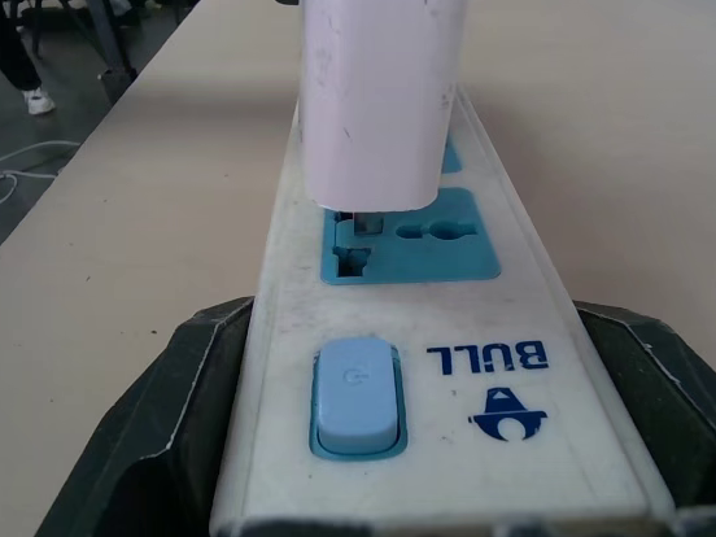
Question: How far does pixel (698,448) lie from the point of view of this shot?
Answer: 2.4 inches.

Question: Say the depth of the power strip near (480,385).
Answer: 2.9 inches.

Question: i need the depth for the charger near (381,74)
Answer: 2.7 inches.

